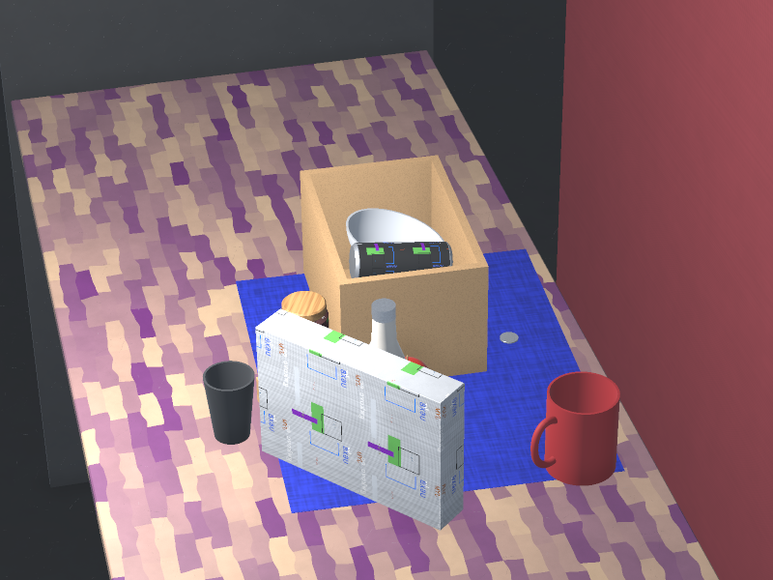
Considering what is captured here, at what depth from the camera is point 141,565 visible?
274.3 centimetres

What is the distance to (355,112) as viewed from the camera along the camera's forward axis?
3.680m

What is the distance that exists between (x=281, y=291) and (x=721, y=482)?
751 millimetres

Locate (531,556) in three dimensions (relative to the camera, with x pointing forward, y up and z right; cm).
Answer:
(275.0, -32.4, 17.7)

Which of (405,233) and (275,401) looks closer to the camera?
(275,401)

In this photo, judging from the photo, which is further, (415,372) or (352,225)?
(352,225)

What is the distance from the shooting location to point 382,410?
9.028 feet

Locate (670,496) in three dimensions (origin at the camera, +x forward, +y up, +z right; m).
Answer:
(2.844, -0.260, 0.357)

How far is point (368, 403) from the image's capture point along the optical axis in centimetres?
276.1

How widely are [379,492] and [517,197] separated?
2.255 metres

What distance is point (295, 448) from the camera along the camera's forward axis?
2886 millimetres

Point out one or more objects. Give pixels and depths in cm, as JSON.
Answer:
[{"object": "mug", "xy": [579, 429], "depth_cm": 281.4}, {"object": "can", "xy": [397, 257], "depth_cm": 302.5}]

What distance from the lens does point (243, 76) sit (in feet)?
12.423

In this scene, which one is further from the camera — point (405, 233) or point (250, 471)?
point (405, 233)

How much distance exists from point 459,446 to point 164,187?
917 millimetres

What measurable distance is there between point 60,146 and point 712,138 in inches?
41.16

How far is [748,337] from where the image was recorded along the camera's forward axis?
323.8 centimetres

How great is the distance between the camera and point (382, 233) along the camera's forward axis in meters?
3.200
